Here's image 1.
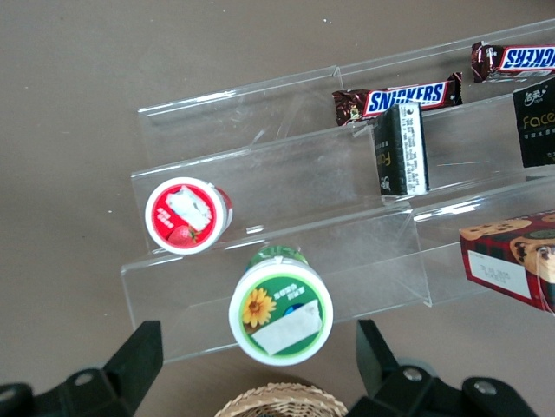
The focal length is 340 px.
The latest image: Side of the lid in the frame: left.
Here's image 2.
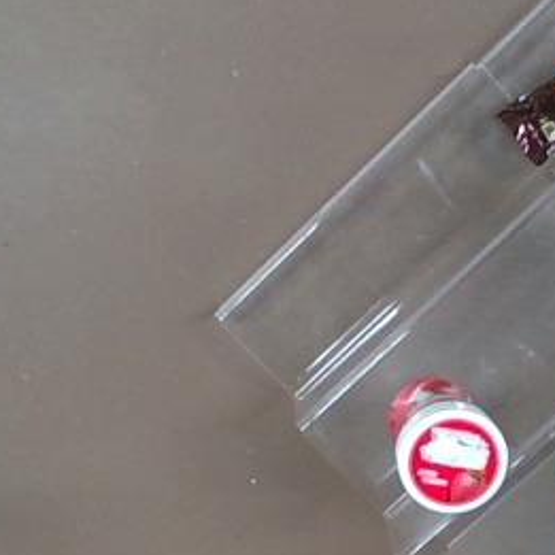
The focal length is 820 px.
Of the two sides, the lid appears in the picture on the right.
